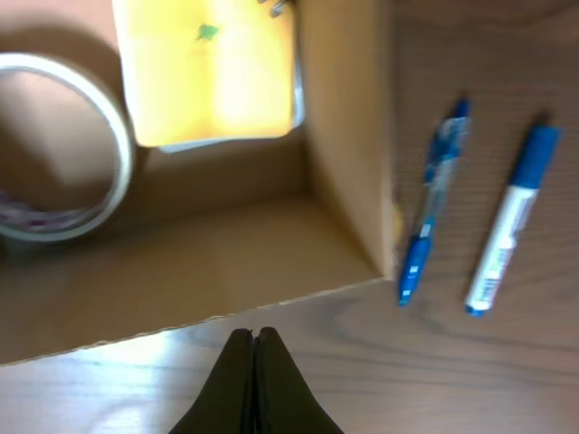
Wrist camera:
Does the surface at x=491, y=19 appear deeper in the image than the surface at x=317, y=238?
yes
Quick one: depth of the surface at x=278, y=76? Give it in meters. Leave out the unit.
0.188
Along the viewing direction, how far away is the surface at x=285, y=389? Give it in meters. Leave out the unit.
0.064
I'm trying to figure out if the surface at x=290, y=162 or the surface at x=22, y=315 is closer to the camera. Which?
surface at x=22, y=315
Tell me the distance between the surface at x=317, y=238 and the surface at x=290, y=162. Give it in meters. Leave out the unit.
0.059
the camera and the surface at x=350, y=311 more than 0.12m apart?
yes
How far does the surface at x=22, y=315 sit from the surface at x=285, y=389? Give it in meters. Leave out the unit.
0.152
